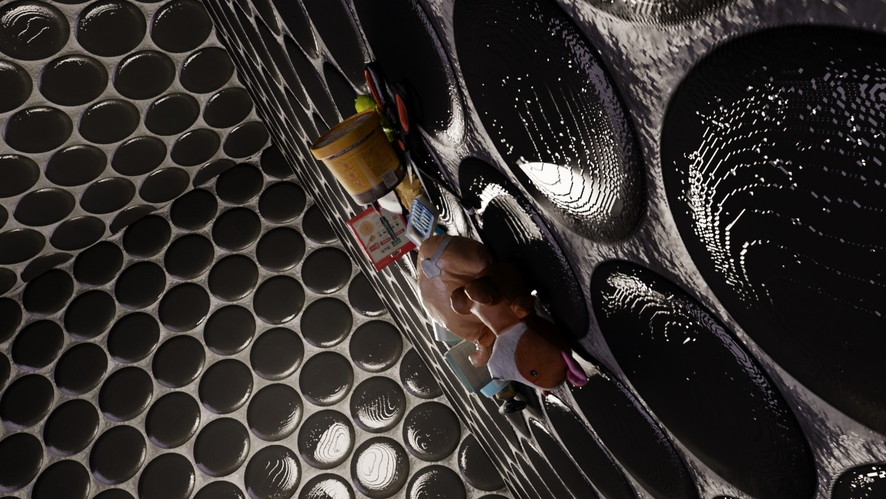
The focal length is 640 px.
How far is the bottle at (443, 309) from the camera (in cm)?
108.0
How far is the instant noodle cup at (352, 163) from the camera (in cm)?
99.2
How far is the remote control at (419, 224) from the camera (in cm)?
105.1
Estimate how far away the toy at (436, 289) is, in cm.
100.4
